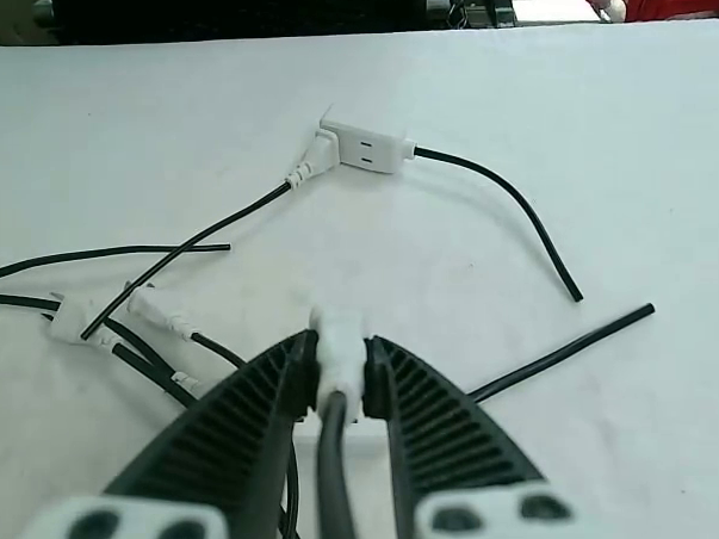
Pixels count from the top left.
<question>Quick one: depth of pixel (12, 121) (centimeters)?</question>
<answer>35.5 cm</answer>
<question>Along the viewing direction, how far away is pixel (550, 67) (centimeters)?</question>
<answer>36.2 cm</answer>
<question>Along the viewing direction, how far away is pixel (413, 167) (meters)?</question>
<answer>0.315 m</answer>
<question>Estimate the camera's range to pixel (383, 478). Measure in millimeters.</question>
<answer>220 mm</answer>
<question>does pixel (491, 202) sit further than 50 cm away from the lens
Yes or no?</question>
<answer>no</answer>
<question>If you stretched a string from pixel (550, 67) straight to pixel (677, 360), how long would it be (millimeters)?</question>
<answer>215 mm</answer>
